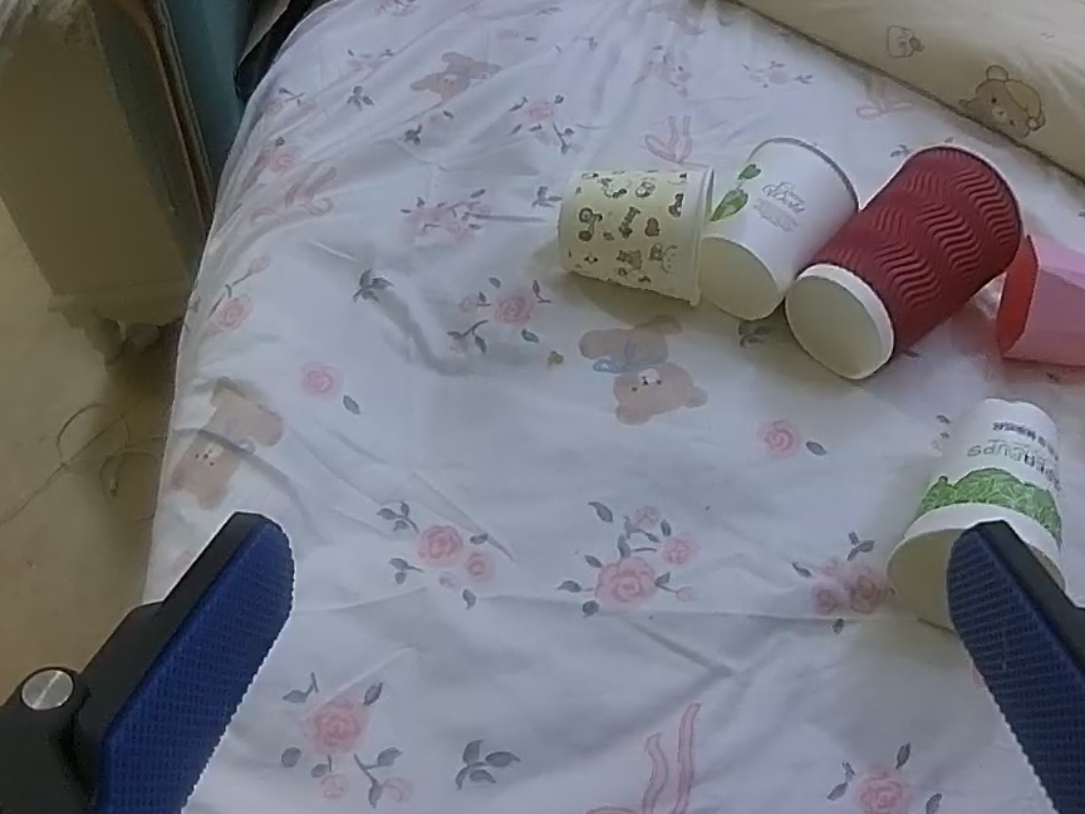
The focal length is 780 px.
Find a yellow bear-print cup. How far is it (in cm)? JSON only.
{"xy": [632, 230], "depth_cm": 37.0}
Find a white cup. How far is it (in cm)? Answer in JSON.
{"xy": [782, 226], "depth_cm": 37.0}
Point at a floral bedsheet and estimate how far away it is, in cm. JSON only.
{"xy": [487, 754], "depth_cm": 23.6}
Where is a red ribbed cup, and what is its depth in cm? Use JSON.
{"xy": [907, 264], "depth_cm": 35.1}
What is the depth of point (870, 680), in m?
0.265
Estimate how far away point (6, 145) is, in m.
0.631
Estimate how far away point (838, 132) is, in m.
0.527
